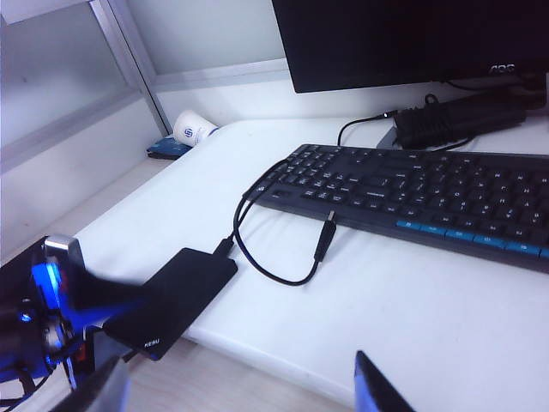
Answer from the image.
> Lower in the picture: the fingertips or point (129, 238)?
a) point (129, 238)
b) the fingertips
b
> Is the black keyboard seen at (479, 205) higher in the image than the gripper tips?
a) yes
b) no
a
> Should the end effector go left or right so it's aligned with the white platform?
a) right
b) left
a
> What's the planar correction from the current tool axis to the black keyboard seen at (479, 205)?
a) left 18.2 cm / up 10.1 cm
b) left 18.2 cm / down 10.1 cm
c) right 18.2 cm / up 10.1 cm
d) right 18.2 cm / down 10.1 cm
d
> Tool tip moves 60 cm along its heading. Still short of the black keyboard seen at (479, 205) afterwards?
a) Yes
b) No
b
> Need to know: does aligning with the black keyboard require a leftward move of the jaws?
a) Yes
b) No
b
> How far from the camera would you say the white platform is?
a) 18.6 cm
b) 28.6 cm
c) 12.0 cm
b
